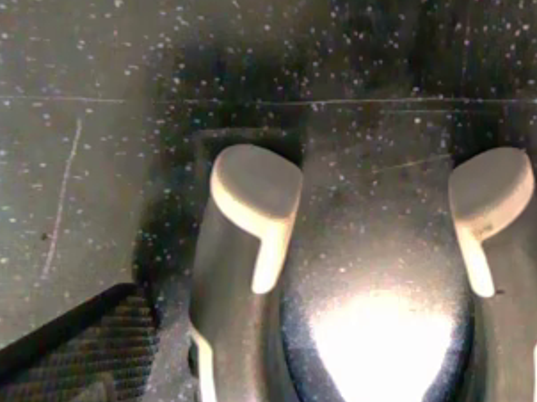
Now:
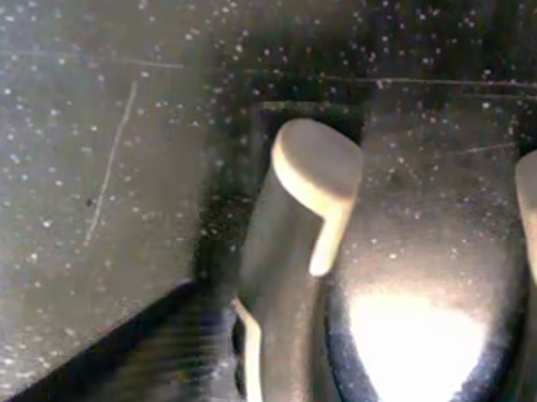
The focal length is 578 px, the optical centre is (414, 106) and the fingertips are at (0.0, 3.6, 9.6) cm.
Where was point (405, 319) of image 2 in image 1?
[363, 330]
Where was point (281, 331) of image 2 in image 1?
[232, 349]
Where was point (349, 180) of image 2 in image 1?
[284, 201]
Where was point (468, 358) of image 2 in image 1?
[426, 363]
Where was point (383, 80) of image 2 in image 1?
[317, 103]
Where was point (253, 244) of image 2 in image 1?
[199, 268]
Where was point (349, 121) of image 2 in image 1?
[288, 144]
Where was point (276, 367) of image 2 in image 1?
[230, 384]
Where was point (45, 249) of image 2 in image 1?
[4, 285]
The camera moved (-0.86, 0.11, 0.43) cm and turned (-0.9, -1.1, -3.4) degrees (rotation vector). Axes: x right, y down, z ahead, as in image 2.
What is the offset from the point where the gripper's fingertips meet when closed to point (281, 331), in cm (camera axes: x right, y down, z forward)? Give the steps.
Same point in image 1: (232, 349)
Lens distortion: small
With the camera's turn undone = (232, 349) rotated by (0.9, 1.1, 3.4) degrees = (232, 326)
Disparity in x = 232 - 281 = -49 px
Pixels from centre = 232 - 414 = -182 px
Depth = (focal length * move right - pixels from centre * move ahead) / disparity = (578 * (-0.86) - (-182) * 0.43) / (-49) = (-497.08 - (-78.26)) / (-49) = -418.82 / (-49) = 8.5 cm
Right of the camera = (x - centre x) * depth / focal length = (281 - 414) * 8.5 / 578 = -2.0 cm
Down from the camera = (y - centre y) * depth / focal length = (331 - 106) * 8.5 / 578 = 3.3 cm
Offset = (right, down, depth) - fingertips = (-2.0, 3.3, 8.5) - (0.0, 3.6, 9.6) = (-2.0, -0.3, -1.1) cm
Is that point where the fingertips would close? yes
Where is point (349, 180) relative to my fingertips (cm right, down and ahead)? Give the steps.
Same point in image 1: (284, 201)
Lens distortion: small
With the camera's turn undone = (284, 201) rotated by (0.9, 1.1, 3.4) degrees = (291, 184)
Disparity in x = 291 - 349 = -58 px
Pixels from centre = 291 - 414 = -123 px
Depth = (focal length * move right - pixels from centre * move ahead) / disparity = (578 * (-0.86) - (-123) * 0.43) / (-58) = (-497.08 - (-52.89)) / (-58) = -444.19 / (-58) = 7.7 cm
Right of the camera = (x - centre x) * depth / focal length = (349 - 414) * 7.7 / 578 = -0.9 cm
Down from the camera = (y - centre y) * depth / focal length = (180 - 106) * 7.7 / 578 = 1.0 cm
Offset = (right, down, depth) - fingertips = (-0.9, 1.0, 7.7) - (0.0, 3.6, 9.6) = (-0.9, -2.6, -1.9) cm
Is that point where the fingertips would close? no
